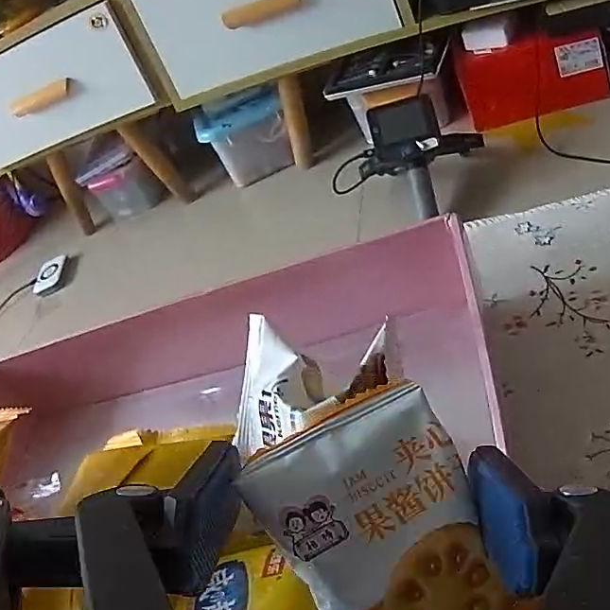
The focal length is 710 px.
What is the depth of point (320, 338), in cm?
30.9
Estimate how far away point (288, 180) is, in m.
1.130
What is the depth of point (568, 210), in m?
0.327
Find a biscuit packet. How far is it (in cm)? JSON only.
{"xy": [363, 500], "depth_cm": 12.3}
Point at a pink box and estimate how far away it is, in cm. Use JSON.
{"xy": [168, 364], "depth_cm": 31.8}
